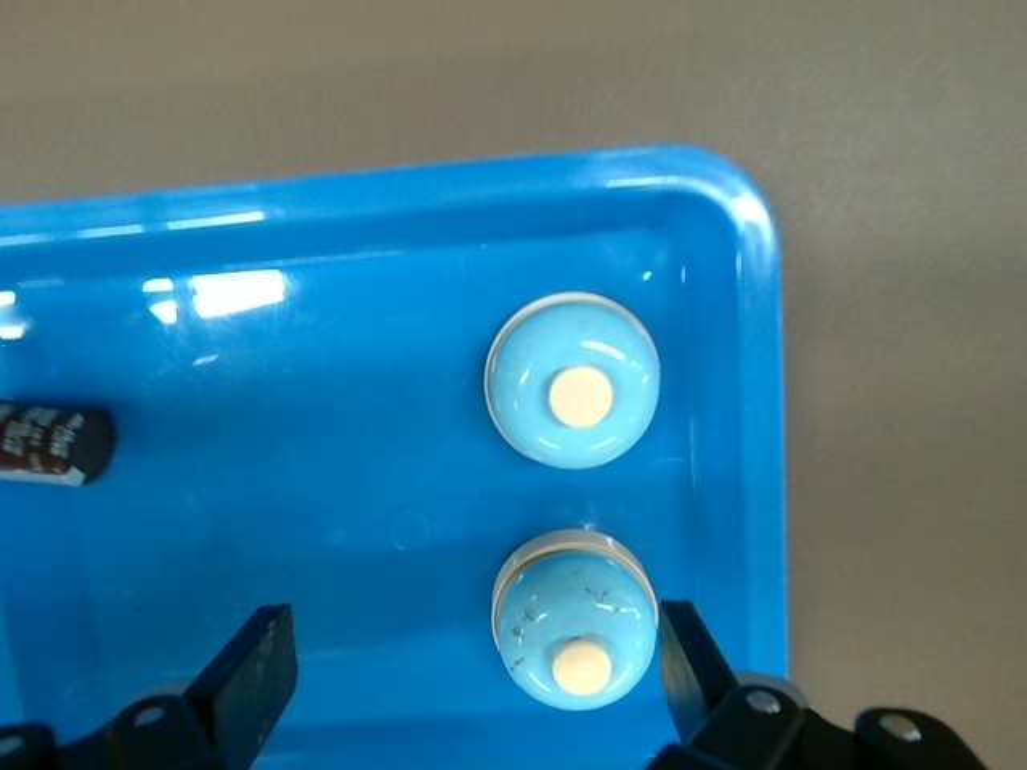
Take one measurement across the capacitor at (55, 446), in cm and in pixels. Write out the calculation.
Physical span ≈ 2.7 cm
Edge pixels: (54, 483), (58, 406)
Span in the image = √((58 − 54)² + (483 − 406)²) = 77 px
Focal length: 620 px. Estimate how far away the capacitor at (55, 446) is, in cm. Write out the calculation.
Depth = focal length × physical span / span in the image = 620 × 2.7 / 77 = 21.7 cm
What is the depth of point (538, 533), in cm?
24.6
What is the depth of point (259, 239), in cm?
21.3
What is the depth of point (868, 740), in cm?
9.4
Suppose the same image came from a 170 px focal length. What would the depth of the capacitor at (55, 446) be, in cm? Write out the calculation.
Depth = focal length × physical span / span in the image = 170 × 2.7 / 77 = 6.0 cm
